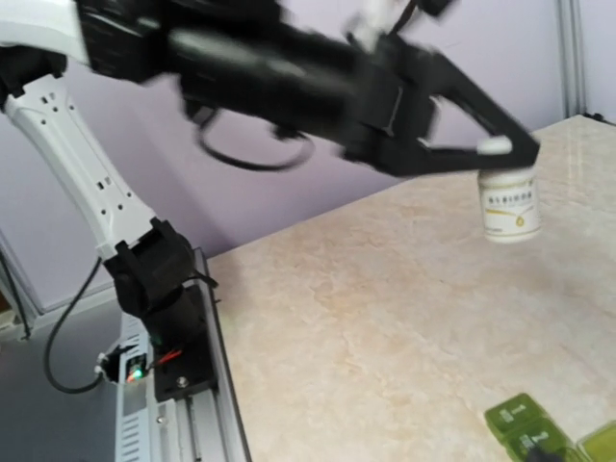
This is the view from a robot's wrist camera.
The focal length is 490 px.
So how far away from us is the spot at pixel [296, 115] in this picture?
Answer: 268 mm
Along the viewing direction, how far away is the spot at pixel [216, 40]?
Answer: 258 mm
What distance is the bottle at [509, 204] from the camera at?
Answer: 269 mm
